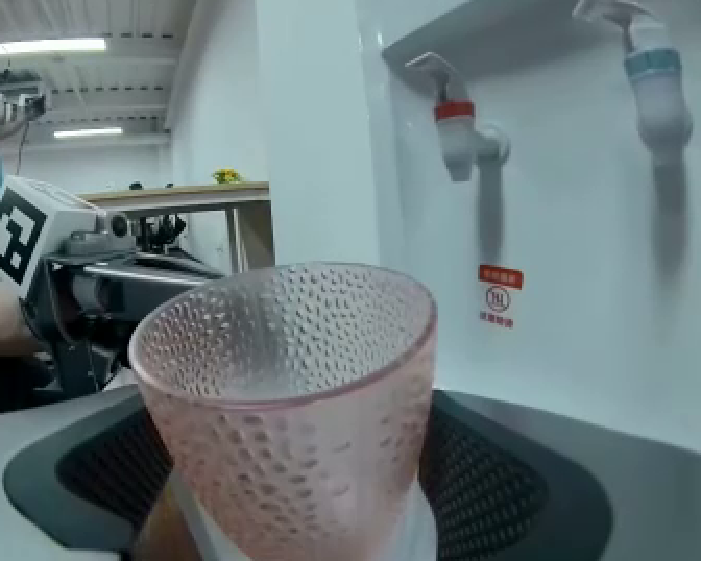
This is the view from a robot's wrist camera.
From the lens, point (409, 432) is about 2.7 inches away.
A straight line from point (409, 432) to point (326, 197) would be 25.5 inches long.
The distance separating point (220, 318) and point (480, 30) is roughly 9.4 inches.
